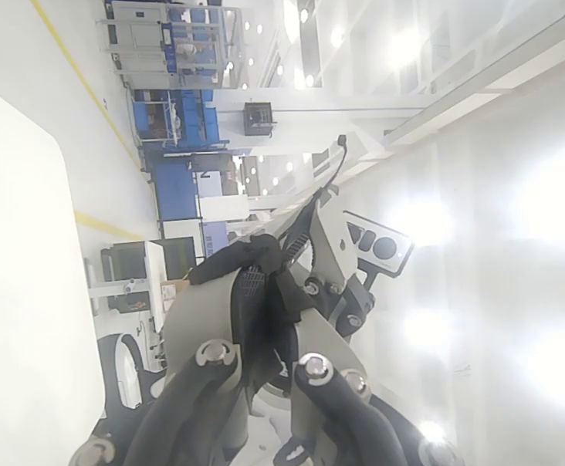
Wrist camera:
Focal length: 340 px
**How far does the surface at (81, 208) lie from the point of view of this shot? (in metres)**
2.793m.

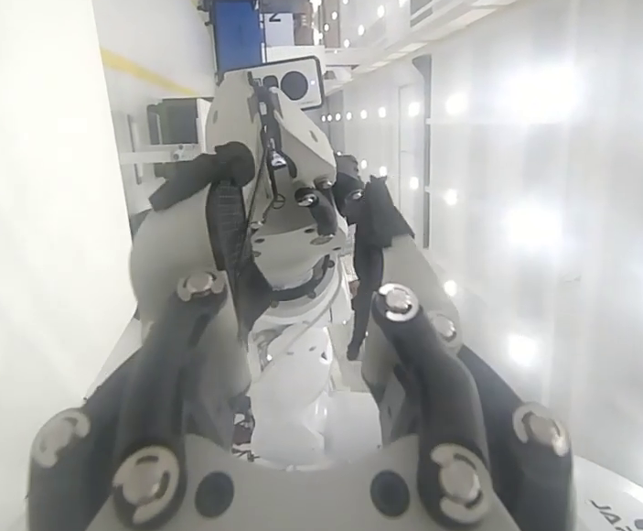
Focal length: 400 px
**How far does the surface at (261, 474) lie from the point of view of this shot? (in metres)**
0.068m.

